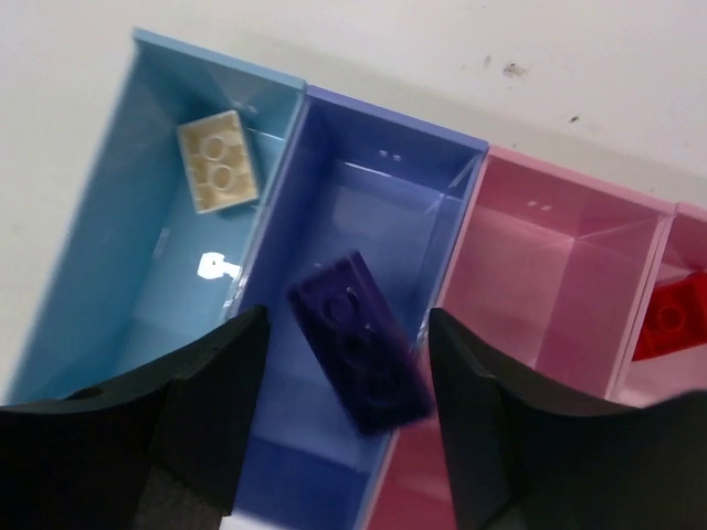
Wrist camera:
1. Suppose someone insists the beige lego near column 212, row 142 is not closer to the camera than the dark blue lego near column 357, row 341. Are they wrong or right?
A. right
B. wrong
A.
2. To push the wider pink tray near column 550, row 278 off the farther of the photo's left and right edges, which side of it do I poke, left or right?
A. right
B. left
A.
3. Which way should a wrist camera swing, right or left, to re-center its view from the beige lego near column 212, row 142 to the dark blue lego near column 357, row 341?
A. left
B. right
B.
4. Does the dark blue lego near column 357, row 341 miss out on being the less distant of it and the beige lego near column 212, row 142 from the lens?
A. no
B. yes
A.
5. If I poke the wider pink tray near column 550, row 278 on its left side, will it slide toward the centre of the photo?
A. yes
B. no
B.
